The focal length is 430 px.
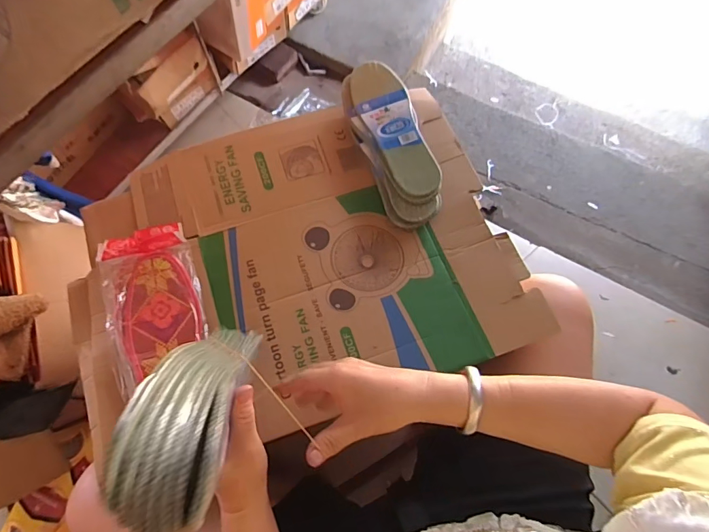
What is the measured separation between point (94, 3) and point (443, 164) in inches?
16.95

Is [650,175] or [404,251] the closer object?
[404,251]

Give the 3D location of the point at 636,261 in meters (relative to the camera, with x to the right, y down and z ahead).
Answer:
(0.726, -0.011, 1.124)

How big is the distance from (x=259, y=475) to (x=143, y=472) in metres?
0.163

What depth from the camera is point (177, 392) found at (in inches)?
10.48

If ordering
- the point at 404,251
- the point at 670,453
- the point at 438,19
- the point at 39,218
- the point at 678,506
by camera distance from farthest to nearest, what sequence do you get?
1. the point at 438,19
2. the point at 39,218
3. the point at 404,251
4. the point at 670,453
5. the point at 678,506

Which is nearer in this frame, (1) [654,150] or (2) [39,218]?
(2) [39,218]

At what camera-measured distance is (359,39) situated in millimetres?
1316

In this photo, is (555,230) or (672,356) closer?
(672,356)

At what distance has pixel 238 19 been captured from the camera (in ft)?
2.944

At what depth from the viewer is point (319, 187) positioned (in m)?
0.591

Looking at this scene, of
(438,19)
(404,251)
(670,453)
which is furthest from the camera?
(438,19)

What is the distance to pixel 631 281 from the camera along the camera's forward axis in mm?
1122

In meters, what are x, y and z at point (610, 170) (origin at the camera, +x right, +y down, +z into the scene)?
(0.722, -0.270, 1.232)

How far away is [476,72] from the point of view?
158.4 centimetres

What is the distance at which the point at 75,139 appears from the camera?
954 millimetres

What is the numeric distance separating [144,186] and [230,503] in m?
0.431

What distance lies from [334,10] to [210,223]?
3.481ft

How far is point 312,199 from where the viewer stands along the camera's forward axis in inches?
22.99

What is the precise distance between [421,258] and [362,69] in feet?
0.940

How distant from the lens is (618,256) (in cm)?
113.4

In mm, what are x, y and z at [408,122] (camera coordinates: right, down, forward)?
(72, -194, 576)

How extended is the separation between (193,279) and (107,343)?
123 millimetres
